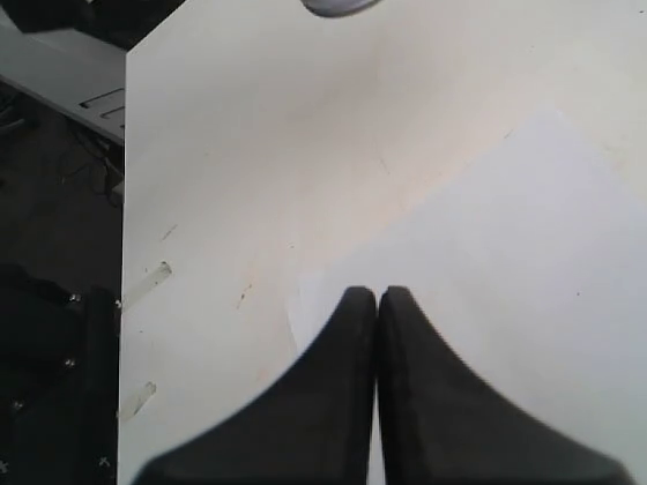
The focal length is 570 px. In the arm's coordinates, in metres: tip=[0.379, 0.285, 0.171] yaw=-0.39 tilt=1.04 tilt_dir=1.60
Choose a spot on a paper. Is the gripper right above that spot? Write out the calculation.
Paper: at (556, 290)
Going straight down, the gripper lands at: (604, 463)
Error right in the image ≈ -0.008 m
Error up in the image ≈ 0.082 m
Image right, in the arm's axes = (cos(yaw), sin(yaw)) = (cos(-0.39), sin(-0.39)) = (0.925, -0.380)
Image up, in the arm's axes = (-sin(yaw), cos(yaw)) = (0.380, 0.925)
Move = error right · image right + error up · image up = -0.008 · (0.925, -0.380) + 0.082 · (0.380, 0.925) = (0.024, 0.079) m
Target = tip + move = (0.379, 0.285) + (0.024, 0.079) = (0.403, 0.364) m
Distance to move = √(0.024² + 0.079²) = 0.083 m
Lined up (within 0.02 m)? 0.083 ≥ 0.02, so no
